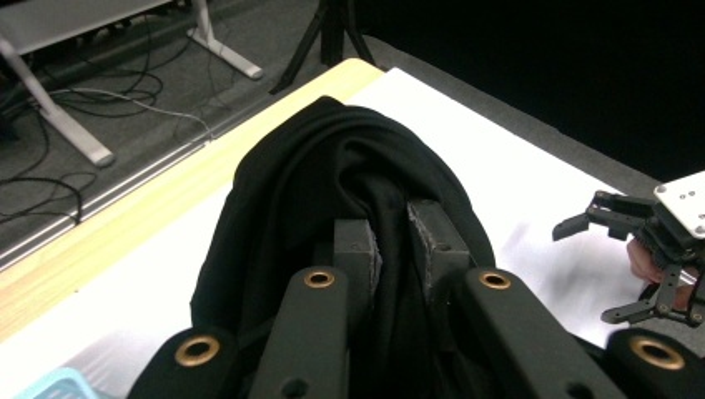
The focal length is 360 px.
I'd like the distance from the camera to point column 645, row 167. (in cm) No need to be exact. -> 119 centimetres
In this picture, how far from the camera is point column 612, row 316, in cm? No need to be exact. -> 34 centimetres
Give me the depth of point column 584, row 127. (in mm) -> 1217 millimetres
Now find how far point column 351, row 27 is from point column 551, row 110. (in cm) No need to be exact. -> 83 centimetres
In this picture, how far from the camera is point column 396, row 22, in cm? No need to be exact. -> 141 centimetres
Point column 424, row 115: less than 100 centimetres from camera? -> yes
